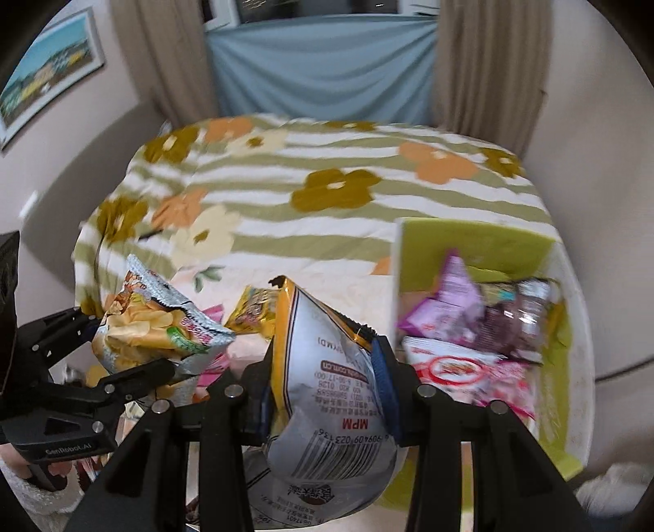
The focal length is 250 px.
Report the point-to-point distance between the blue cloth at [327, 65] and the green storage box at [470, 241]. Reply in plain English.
distance from the blue cloth at [327, 65] to the green storage box at [470, 241] is roughly 127.9 centimetres

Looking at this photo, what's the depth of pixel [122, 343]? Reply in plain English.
Relative to the camera, pixel [122, 343] sits at a depth of 10.4 centimetres.

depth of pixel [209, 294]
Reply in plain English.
Pixel [209, 294] lies at roughly 39.1 centimetres from the camera.

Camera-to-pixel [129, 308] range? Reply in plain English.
The camera's distance to pixel [129, 308] comes out to 12.0 centimetres.

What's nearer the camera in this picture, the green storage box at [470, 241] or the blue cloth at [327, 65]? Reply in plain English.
The nearer to the camera, of the green storage box at [470, 241] and the blue cloth at [327, 65], is the green storage box.

